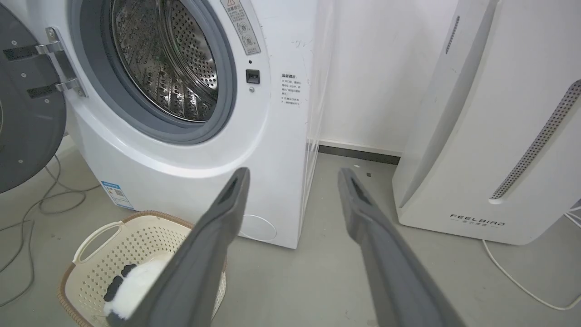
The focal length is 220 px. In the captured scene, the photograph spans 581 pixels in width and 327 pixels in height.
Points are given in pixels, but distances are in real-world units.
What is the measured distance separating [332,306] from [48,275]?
75.5 centimetres

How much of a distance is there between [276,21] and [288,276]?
0.568m

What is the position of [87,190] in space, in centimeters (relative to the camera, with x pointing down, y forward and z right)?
(10.6, 82.3, -76.4)

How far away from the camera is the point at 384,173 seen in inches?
36.39

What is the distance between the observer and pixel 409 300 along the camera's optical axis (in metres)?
0.057

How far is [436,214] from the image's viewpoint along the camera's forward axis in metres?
0.634

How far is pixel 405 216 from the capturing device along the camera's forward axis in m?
0.680

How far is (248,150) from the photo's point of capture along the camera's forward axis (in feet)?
1.493

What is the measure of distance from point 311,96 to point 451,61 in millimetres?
372

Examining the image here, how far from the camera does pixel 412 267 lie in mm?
65

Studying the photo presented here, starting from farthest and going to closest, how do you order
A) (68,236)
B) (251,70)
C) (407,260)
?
(68,236), (251,70), (407,260)

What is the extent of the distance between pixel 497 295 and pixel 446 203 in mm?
258

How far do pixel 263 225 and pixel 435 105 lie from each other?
528mm

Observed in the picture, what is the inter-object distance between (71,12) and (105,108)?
0.192 meters

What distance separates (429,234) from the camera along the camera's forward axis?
69.1cm

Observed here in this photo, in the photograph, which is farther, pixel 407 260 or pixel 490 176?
pixel 490 176

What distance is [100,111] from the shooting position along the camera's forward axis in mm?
503

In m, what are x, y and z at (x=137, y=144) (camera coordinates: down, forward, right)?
(-0.043, 0.538, -0.369)

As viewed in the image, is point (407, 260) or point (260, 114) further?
point (260, 114)

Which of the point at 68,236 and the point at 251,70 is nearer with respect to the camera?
the point at 251,70

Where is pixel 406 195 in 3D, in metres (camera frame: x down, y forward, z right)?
(0.103, 0.674, 0.355)

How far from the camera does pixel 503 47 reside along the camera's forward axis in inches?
14.55

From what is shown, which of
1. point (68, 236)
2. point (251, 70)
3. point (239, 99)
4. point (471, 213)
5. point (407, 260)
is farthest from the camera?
point (68, 236)
